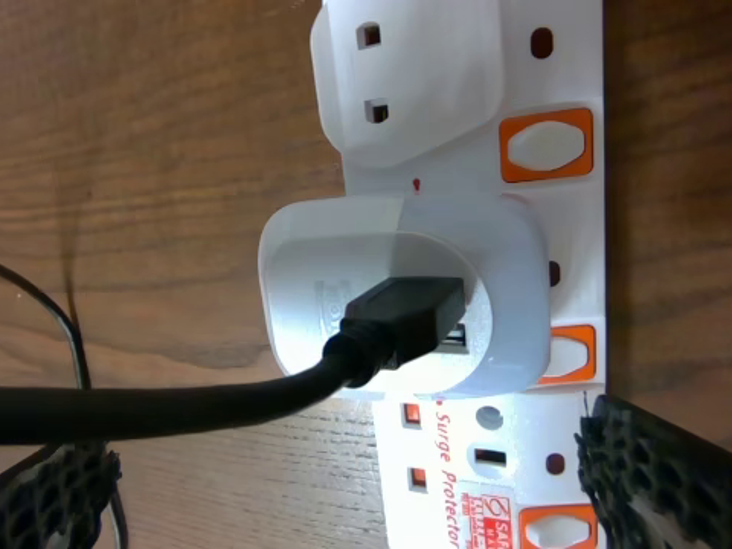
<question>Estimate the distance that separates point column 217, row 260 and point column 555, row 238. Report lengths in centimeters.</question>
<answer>Close to 12.5 centimeters.</answer>
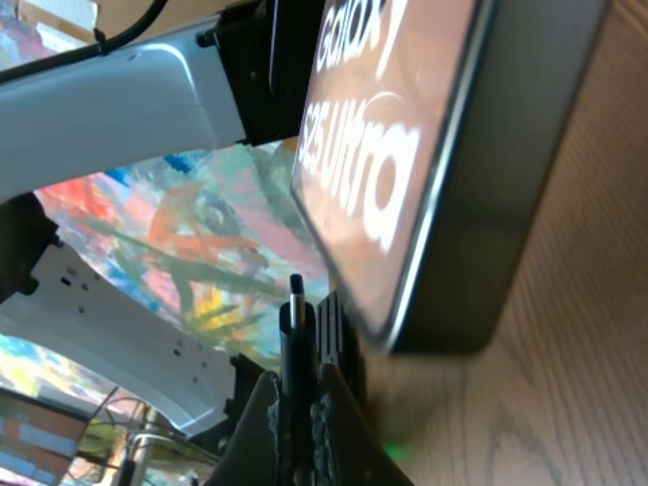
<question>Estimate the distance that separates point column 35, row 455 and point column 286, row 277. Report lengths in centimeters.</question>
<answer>Close to 162.1 centimeters.</answer>
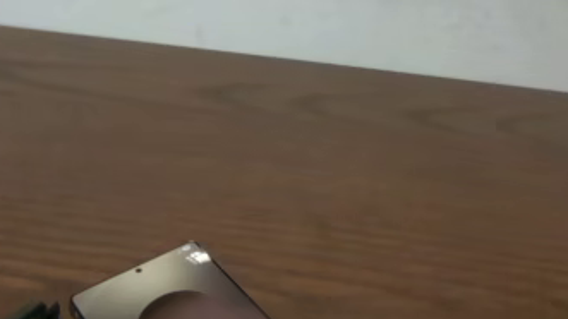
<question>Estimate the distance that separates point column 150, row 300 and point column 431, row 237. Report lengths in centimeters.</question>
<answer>Close to 19.3 centimeters.</answer>
